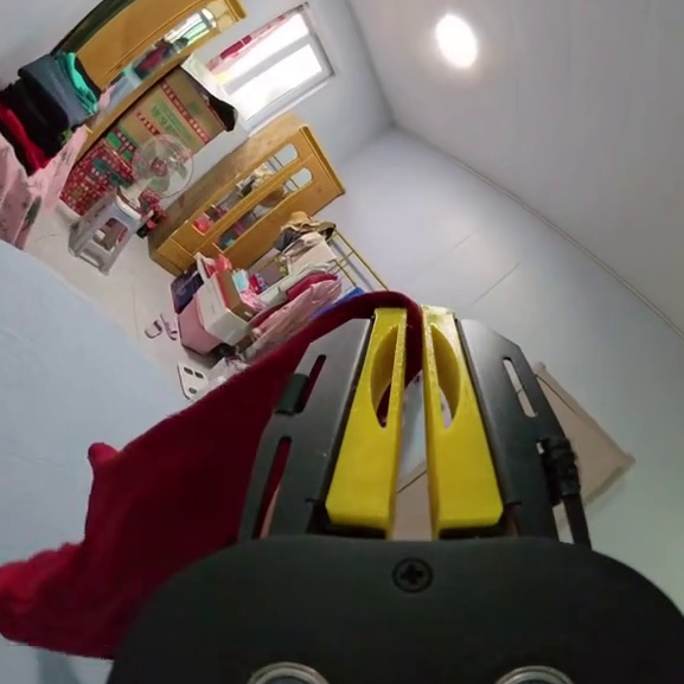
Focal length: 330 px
Does the point at [452, 37] lie beyond 2.7 ft of the camera? Answer: yes
Does the point at [619, 360] lie beyond 9 ft of the camera? Answer: no
Does the point at [360, 593] lie beyond 0.3 ft of the camera? Answer: no
Does the point at [605, 279] lie beyond 3.2 ft of the camera? Answer: yes
Does the point at [179, 89] lie beyond 3 ft of the camera? Answer: yes
Does the point at [670, 307] lie beyond 3 ft of the camera? Answer: yes
depth from camera for the point at [492, 108]
I need it in feet. Answer: 6.5 ft
What's the 3D distance the point at [619, 360] to the point at [605, 279], in feet? Answer: 2.3 ft
